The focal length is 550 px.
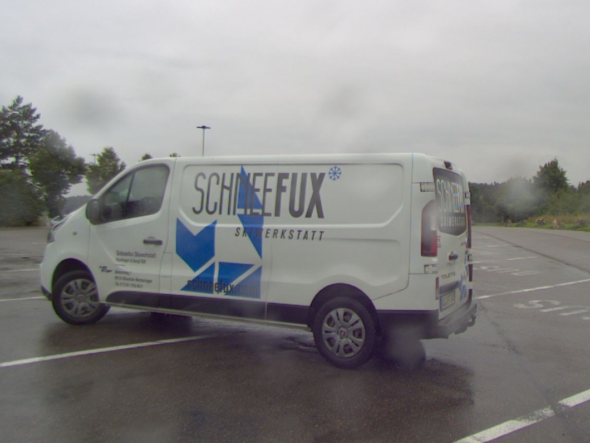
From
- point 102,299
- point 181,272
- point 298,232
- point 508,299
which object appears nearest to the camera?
point 298,232

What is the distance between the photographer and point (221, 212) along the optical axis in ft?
18.9

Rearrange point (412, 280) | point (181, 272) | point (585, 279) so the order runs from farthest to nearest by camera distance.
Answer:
point (585, 279) → point (181, 272) → point (412, 280)

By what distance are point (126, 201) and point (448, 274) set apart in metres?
3.86

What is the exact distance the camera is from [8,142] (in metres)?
54.7

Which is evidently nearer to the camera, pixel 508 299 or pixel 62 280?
pixel 62 280

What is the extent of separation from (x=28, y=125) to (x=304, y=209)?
2321 inches

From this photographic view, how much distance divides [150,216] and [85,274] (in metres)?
1.11

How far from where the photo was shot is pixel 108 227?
6.62 m

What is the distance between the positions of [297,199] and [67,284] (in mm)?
3416

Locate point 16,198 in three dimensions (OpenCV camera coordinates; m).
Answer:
(-14.65, -1.21, 30.91)

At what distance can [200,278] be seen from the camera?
5901mm

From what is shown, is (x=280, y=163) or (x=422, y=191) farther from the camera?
(x=280, y=163)

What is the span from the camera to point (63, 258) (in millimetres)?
7014

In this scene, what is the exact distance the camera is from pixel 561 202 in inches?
2628

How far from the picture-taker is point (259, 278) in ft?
17.9

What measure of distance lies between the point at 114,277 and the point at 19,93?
57.0m

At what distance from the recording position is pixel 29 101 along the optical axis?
56.9 m

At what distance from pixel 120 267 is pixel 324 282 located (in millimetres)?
2657

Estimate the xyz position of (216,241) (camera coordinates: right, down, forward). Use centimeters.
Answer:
(-79, 19, 574)

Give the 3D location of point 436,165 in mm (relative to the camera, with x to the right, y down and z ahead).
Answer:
(1230, -467, 4635)

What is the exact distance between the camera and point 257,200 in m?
5.55

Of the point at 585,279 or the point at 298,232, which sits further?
the point at 585,279
